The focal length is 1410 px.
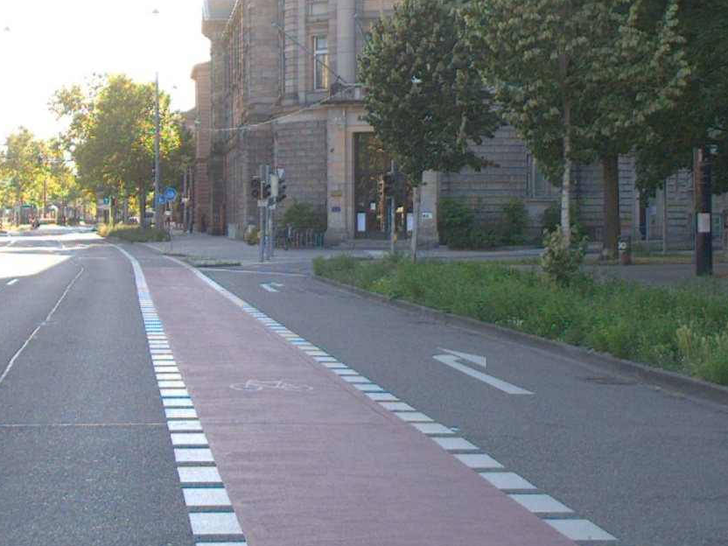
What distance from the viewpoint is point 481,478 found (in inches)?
337

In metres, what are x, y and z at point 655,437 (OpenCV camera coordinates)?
(2.16, 1.15, 10.61)

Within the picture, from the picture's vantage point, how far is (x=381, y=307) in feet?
87.1

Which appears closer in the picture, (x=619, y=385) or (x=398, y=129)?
(x=619, y=385)

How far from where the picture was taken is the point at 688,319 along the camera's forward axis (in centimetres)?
1598

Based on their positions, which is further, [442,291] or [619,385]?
[442,291]

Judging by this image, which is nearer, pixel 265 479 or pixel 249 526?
pixel 249 526

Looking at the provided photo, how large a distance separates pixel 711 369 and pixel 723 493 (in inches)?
220

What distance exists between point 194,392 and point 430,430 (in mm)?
2922

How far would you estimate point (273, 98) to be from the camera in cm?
7895

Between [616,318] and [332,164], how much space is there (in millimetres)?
53318

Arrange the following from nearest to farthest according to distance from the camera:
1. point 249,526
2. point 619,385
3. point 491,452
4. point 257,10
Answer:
point 249,526
point 491,452
point 619,385
point 257,10

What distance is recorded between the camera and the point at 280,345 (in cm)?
1753

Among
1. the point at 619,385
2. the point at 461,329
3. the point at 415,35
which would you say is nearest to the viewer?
the point at 619,385

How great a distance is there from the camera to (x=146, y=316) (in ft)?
73.0

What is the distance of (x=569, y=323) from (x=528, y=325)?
1.37 m

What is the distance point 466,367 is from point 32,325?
723 centimetres

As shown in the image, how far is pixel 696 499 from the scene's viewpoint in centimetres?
820

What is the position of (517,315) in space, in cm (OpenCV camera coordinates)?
(217, 57, 2018)

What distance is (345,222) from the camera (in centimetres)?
6955

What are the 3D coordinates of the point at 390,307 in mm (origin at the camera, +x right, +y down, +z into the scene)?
(501, 609, 26590)

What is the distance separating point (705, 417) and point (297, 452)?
160 inches

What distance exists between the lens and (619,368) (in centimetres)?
1587
